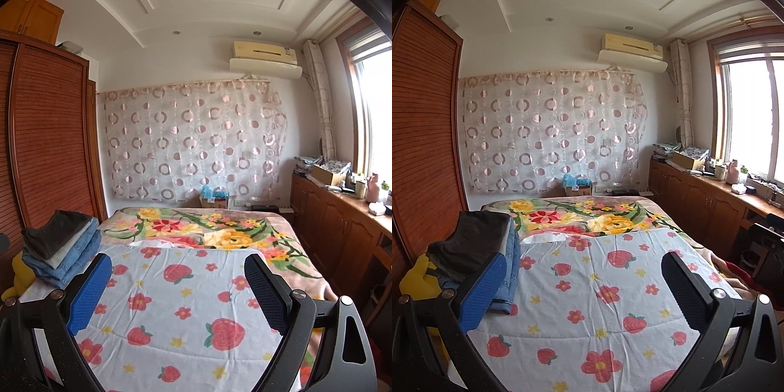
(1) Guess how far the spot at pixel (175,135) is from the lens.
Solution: In camera coordinates, the spot at pixel (175,135) has a depth of 2.001 meters.
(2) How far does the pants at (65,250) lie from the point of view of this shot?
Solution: The depth of the pants at (65,250) is 0.392 meters.
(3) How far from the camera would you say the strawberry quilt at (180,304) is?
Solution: The estimated depth of the strawberry quilt at (180,304) from the camera is 0.349 meters.
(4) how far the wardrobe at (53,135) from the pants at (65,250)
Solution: Going straight from the wardrobe at (53,135) to the pants at (65,250) covers 0.861 meters.
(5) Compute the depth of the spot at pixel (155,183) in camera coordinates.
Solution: The spot at pixel (155,183) appears at a camera distance of 2.180 meters.
